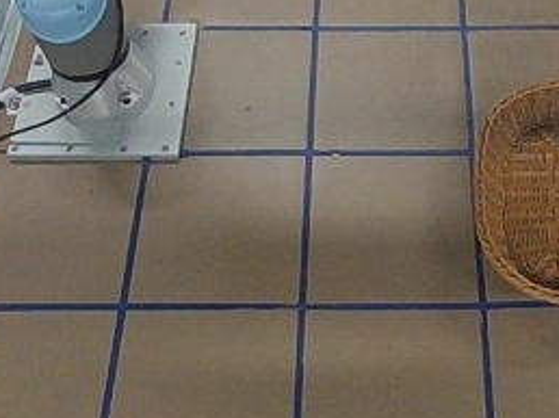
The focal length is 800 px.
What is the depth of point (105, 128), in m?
1.186
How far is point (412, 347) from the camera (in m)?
1.034
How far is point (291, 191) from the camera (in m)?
1.148
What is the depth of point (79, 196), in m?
1.148
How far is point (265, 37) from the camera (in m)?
1.291
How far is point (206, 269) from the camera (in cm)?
109.0
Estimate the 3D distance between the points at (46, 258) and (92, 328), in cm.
12.7
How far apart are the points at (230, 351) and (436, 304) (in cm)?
27.6
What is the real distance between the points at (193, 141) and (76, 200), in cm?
18.5
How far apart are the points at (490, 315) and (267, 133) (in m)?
0.426
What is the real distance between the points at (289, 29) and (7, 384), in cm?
66.8
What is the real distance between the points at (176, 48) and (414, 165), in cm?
42.7
